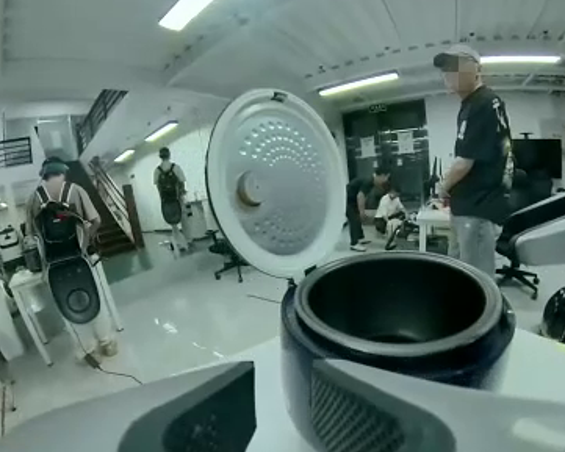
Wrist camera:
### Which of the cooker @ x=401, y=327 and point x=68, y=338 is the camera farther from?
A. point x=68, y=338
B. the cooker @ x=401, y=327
A.

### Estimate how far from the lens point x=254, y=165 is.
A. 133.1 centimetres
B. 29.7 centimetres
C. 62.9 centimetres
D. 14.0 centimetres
B.

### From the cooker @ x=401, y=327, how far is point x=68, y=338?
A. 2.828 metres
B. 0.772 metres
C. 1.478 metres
A.

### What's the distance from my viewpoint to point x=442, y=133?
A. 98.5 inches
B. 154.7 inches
B.

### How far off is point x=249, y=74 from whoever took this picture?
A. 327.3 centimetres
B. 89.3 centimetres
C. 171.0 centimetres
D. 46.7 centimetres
A.

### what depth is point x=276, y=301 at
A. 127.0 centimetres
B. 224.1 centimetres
B.

